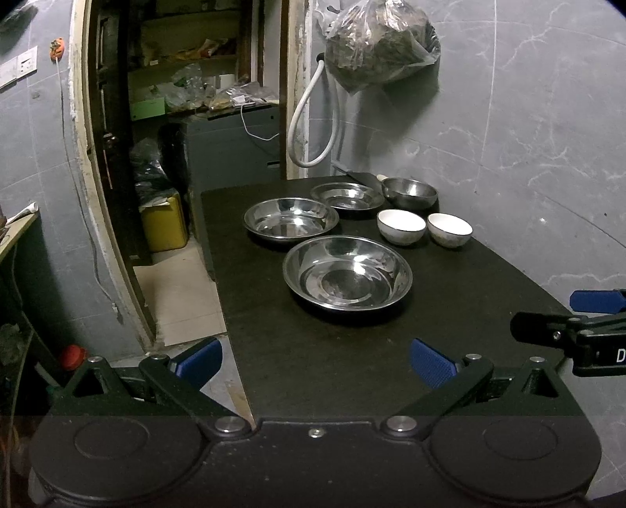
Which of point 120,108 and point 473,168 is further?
point 120,108

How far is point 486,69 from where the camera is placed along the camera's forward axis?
1.231 feet

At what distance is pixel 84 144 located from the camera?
2.065 ft

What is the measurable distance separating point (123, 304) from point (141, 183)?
877 millimetres

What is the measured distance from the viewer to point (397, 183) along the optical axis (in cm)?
63.2

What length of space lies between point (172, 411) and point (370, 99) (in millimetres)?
862

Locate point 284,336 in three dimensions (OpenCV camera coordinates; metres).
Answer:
(-0.034, 0.073, 0.311)

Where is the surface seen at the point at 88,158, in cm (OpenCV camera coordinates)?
(-71.0, -34.6, 65.9)

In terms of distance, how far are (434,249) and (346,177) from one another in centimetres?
39.0

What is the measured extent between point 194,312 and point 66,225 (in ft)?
2.560

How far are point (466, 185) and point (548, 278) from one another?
25.0 cm

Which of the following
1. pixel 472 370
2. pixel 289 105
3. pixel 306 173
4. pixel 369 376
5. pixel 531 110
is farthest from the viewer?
pixel 306 173

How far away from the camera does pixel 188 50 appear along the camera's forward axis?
1.442 m

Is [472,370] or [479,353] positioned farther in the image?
[479,353]

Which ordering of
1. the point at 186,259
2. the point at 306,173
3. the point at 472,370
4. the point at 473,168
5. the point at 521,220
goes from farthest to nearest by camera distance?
the point at 186,259, the point at 306,173, the point at 473,168, the point at 521,220, the point at 472,370

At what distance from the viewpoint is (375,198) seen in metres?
0.613

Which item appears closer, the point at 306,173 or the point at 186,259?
the point at 306,173

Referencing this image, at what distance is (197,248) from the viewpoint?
1842 mm

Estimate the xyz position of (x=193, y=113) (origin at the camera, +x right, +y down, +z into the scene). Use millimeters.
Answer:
(-832, -1058, 1667)

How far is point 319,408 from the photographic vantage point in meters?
0.240

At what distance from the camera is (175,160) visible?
5.274 feet

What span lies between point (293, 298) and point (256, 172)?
3.613ft

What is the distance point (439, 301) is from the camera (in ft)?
1.200
